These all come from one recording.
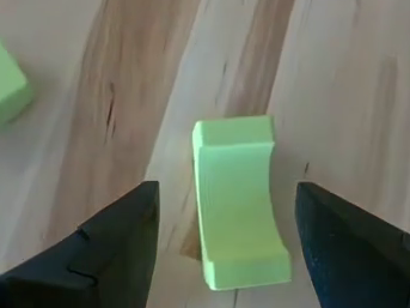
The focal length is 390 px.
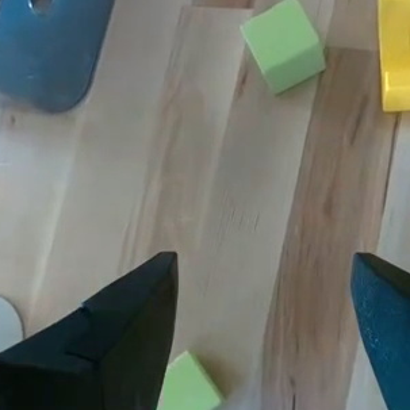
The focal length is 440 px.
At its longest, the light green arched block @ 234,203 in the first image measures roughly 2.4 inches.
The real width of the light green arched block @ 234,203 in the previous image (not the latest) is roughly 1.1 inches.
